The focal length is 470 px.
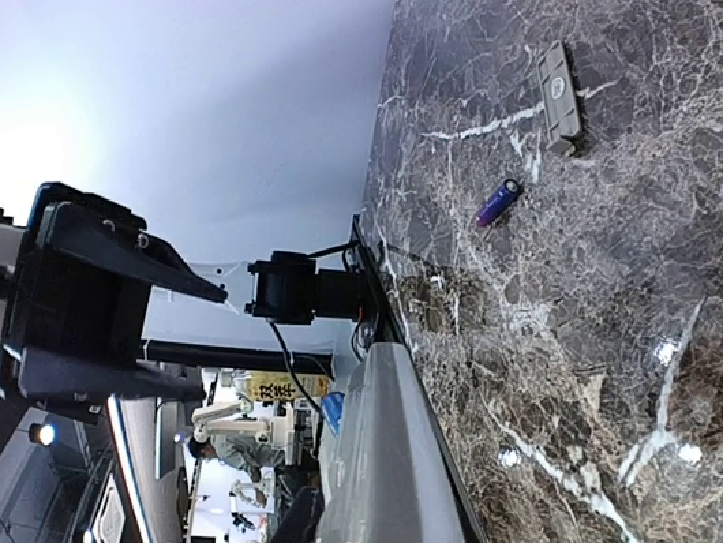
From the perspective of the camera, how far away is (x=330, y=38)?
64.8 centimetres

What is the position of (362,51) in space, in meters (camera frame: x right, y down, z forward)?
(0.000, -0.335, 0.659)

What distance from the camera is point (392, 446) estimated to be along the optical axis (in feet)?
0.254

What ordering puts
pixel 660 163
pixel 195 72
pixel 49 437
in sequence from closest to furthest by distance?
pixel 660 163, pixel 195 72, pixel 49 437

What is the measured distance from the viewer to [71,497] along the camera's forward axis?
4.168 m

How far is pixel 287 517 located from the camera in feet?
0.261

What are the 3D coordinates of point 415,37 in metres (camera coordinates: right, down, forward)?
(0.059, -0.263, 0.479)

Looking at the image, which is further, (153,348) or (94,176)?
(153,348)

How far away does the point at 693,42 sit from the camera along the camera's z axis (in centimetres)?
11.7

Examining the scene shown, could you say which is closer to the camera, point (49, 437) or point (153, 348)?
point (153, 348)

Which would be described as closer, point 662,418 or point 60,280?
point 662,418

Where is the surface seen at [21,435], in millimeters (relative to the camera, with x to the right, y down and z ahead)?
(-3338, 1600, 3551)

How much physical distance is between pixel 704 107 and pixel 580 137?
0.236 ft

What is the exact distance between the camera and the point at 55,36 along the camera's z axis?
23.13 inches

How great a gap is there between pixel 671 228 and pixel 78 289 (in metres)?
0.236

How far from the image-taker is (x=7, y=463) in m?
3.245

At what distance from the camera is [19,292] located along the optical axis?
0.162m

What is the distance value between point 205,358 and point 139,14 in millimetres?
611

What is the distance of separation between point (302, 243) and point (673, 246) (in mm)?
682

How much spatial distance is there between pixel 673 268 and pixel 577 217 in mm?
62

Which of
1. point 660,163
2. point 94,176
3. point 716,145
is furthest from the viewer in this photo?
point 94,176

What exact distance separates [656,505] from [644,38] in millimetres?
169

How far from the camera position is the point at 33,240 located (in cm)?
17.2
